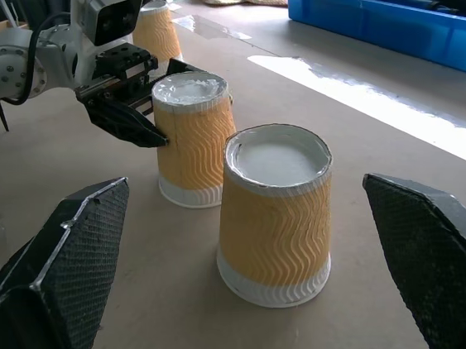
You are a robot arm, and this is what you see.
Prompt: The cup located at [272, 255] length? Give it in millimetres.
Response: Approximately 102 millimeters

Prompt: Measure the width of the cup located at [272, 255] from the image. Give it in millimetres.
Response: Approximately 56 millimeters

Prompt: Checking: how far is the cup located at [272, 255] from my camera right now? Give it in millimetres.
Response: Approximately 164 millimeters

